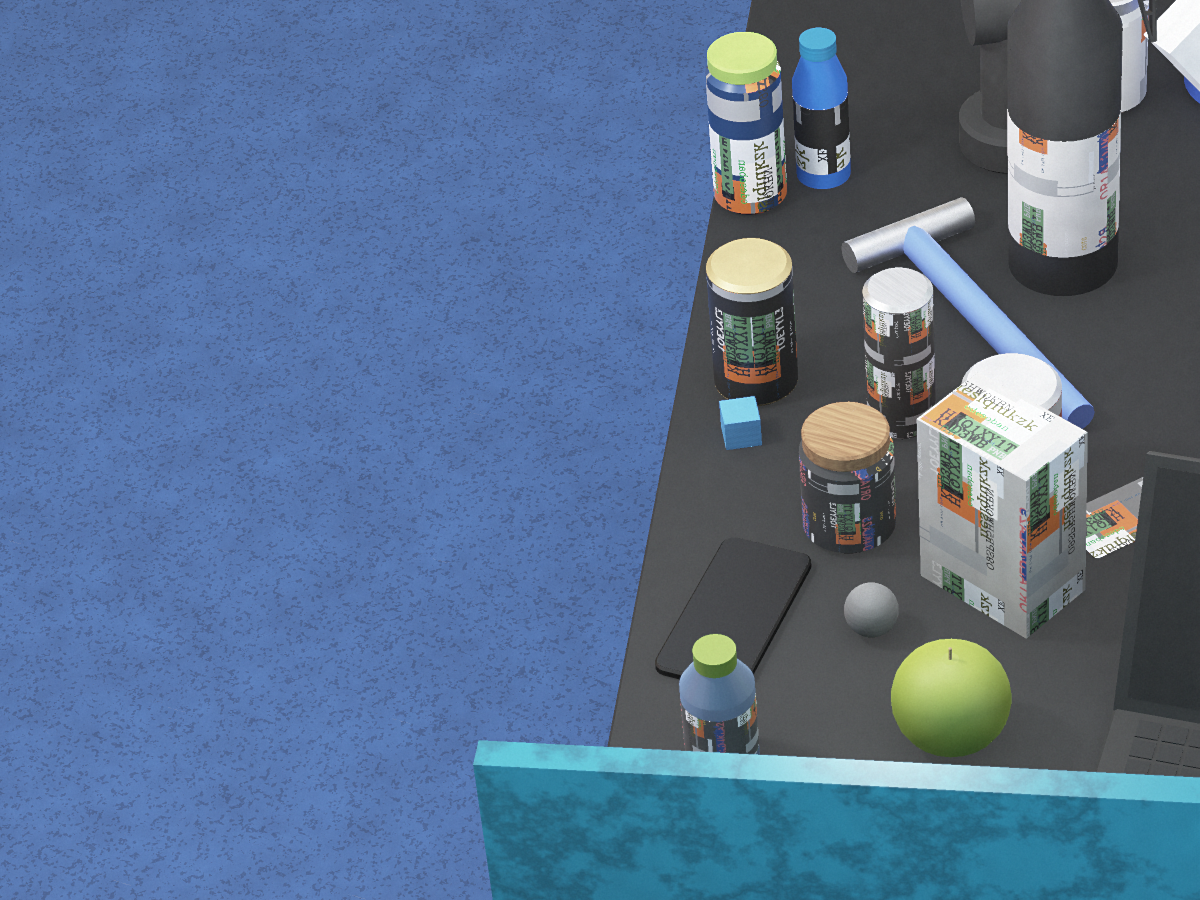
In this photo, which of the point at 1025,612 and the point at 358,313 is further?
the point at 358,313

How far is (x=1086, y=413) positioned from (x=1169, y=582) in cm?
28.6

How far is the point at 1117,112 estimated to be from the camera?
288.4cm

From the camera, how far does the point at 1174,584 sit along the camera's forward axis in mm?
2587

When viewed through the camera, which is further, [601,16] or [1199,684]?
[601,16]

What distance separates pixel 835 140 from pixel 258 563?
0.954m

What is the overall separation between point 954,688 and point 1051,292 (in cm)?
51.9

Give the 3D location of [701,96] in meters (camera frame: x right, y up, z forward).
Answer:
(0.117, 0.409, 4.296)

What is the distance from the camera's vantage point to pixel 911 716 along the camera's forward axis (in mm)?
2574

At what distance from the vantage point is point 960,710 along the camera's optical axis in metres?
2.560

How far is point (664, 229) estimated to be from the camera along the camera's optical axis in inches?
162.12

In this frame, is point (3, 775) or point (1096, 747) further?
point (3, 775)

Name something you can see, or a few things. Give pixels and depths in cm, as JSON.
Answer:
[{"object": "box", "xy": [1002, 503], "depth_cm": 262.4}, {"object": "ball", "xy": [871, 610], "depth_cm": 267.9}]

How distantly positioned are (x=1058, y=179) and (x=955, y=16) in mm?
413

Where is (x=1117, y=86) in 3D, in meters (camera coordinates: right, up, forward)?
(0.399, 0.280, 2.866)

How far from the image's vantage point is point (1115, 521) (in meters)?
2.776

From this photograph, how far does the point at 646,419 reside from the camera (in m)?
3.883

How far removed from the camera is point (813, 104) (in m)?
3.046
